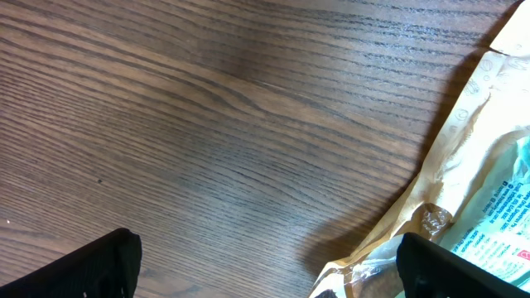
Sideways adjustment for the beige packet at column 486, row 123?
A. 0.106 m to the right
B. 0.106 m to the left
A. 0.106 m to the right
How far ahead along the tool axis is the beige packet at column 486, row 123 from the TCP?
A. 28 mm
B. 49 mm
B. 49 mm
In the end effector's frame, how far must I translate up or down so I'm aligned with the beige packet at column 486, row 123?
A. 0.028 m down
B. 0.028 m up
B. 0.028 m up
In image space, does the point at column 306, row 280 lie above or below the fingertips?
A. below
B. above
A. below
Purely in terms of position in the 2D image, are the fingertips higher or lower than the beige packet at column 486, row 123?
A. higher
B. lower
B. lower
